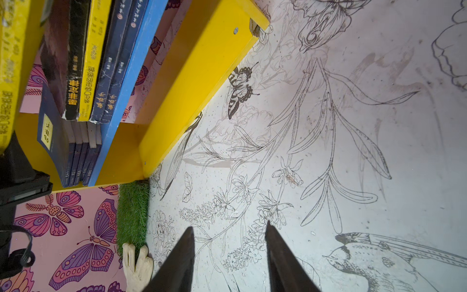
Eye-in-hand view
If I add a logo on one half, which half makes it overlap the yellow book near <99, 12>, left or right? left
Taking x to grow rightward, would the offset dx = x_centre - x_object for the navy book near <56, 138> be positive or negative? positive
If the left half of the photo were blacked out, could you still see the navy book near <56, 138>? no
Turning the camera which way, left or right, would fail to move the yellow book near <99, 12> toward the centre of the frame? right
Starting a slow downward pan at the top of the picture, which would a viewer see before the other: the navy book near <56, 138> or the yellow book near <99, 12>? the yellow book
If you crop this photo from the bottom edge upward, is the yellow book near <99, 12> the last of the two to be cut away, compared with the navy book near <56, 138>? yes
